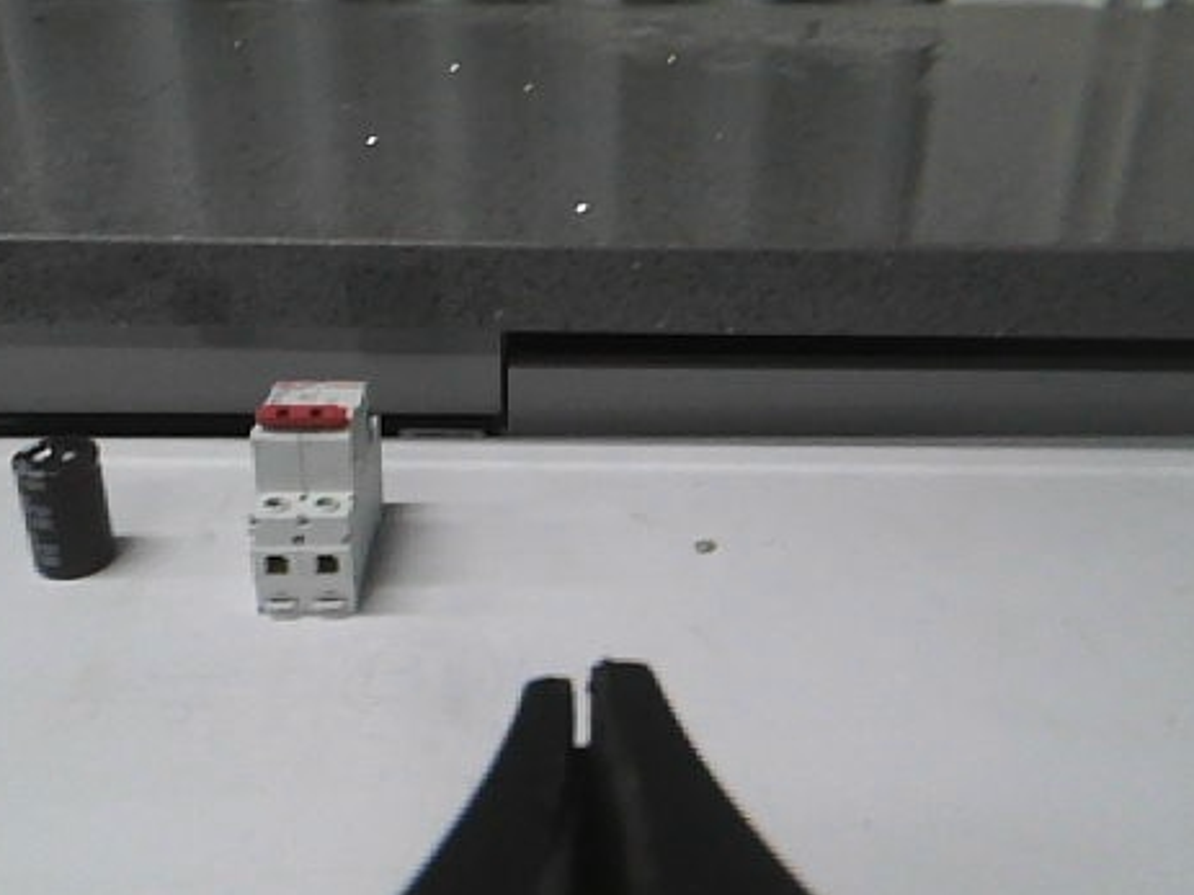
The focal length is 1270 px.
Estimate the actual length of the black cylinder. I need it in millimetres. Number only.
54
